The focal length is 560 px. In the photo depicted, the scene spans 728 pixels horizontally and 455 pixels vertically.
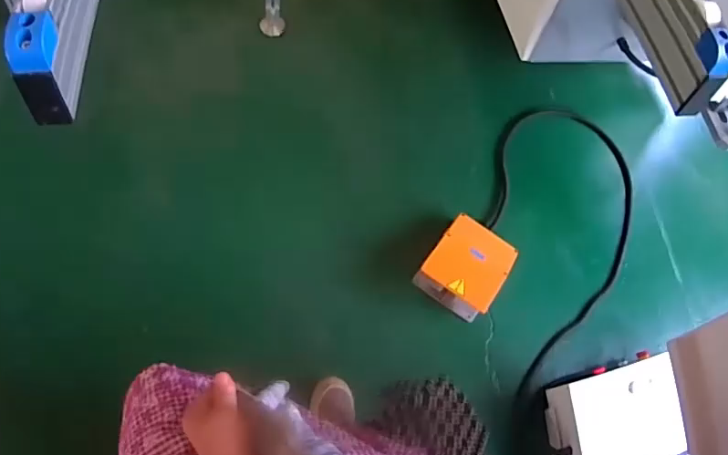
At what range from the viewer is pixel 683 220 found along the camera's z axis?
1.539m

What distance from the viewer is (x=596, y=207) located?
1.514m

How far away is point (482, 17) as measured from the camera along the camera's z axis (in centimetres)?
177.1

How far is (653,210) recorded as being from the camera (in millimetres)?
1546

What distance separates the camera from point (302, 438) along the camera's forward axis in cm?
49.1

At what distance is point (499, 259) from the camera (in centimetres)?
129.9

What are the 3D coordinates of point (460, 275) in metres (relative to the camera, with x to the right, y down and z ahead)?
(0.215, 0.110, 1.251)

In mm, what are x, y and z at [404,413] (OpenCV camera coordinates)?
(56, 256, 736)

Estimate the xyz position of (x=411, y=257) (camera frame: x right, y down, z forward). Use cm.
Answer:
(11.9, 7.7, 141.8)

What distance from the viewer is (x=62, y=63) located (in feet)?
1.498

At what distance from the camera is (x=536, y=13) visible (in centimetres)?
134.2

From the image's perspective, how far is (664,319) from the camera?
4.483 ft
